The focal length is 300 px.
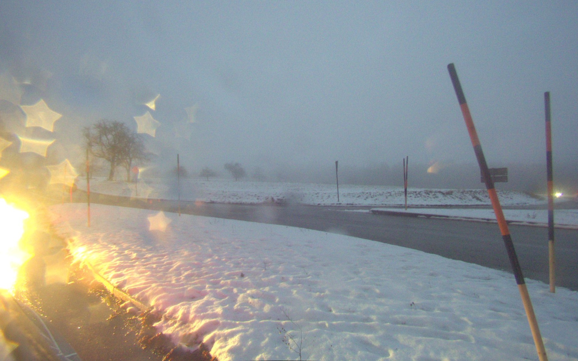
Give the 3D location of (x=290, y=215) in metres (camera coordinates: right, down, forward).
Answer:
(0.27, 1.48, 12.67)

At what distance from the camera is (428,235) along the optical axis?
7929mm

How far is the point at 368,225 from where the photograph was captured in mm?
9765

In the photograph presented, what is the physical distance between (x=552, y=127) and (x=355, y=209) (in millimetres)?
12862

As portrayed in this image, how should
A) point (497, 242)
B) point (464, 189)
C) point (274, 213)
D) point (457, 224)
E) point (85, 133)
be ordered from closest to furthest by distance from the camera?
point (497, 242), point (457, 224), point (274, 213), point (464, 189), point (85, 133)

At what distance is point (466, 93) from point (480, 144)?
39 centimetres

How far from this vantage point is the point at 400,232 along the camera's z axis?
27.5 feet

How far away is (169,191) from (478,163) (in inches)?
1187

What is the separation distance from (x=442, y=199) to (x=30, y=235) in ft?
86.7

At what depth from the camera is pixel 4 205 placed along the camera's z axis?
771 centimetres

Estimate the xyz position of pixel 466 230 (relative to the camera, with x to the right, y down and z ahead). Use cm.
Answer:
(524, 143, 866)

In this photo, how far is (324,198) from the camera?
74.8ft

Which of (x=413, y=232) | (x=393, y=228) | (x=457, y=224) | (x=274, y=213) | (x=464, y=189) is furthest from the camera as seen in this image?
(x=464, y=189)

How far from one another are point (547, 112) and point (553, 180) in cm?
77

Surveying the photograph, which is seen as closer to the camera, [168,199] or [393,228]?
[393,228]

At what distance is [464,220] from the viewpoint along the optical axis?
10.9 metres

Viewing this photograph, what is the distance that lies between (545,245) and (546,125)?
4703 millimetres

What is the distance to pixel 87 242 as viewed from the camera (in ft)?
21.6

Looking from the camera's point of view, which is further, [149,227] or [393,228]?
[393,228]

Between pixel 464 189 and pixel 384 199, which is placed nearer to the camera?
pixel 384 199

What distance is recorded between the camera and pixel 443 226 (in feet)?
31.0

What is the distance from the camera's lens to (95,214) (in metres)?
12.0

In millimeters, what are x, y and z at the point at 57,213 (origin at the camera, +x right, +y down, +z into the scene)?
(-9791, 1428, 12972)
